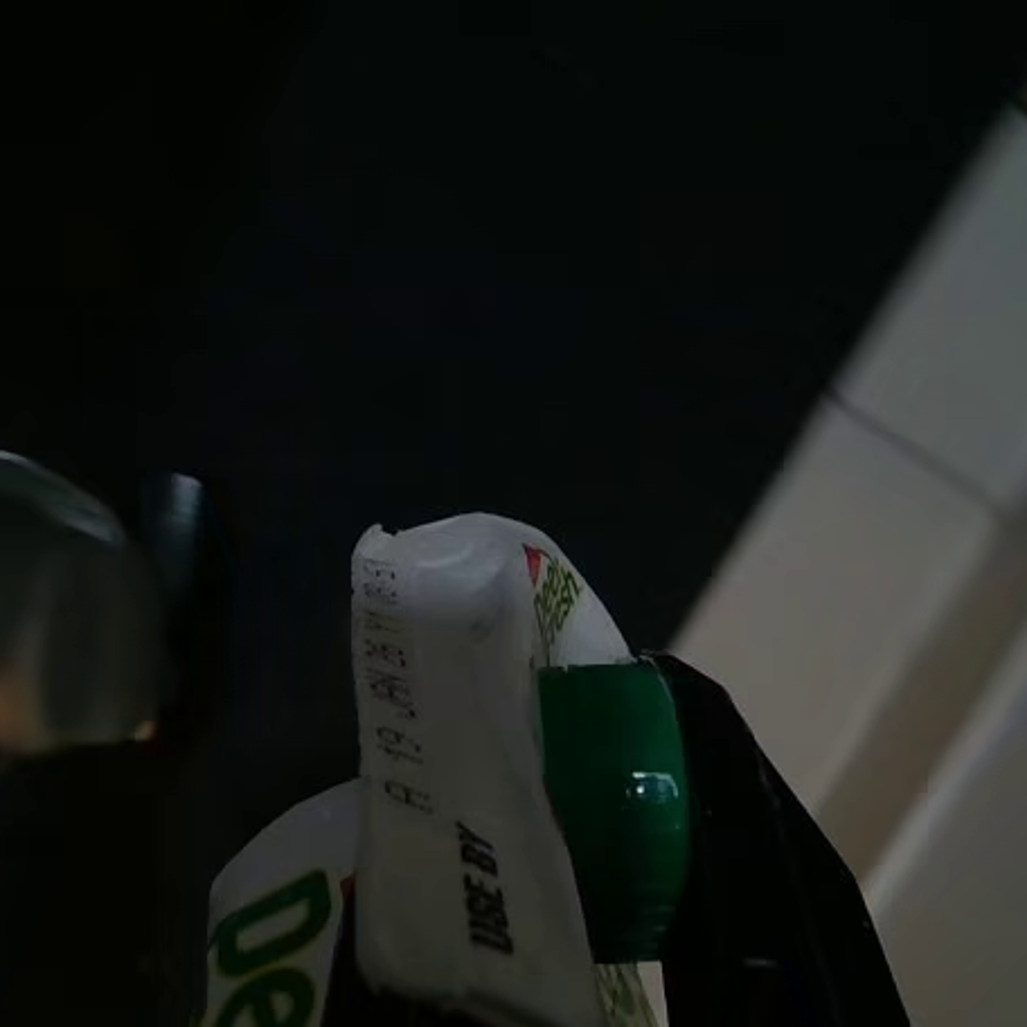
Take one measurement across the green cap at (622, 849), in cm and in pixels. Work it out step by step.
Real size ≈ 2.3 cm
Edge pixels: (606, 666), (633, 960)
Size in pixels = √((633 - 606)² + (960 - 666)²) = 295 px
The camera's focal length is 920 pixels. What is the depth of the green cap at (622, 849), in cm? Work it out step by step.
Depth = focal length × real size / size in pixels = 920 × 2.3 / 295 = 7.2 cm
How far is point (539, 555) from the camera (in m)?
0.094
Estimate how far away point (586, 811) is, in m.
0.071
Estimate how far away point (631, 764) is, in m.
0.072
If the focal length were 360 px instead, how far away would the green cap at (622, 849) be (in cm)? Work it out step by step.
Depth = focal length × real size / size in pixels = 360 × 2.3 / 295 = 2.8 cm
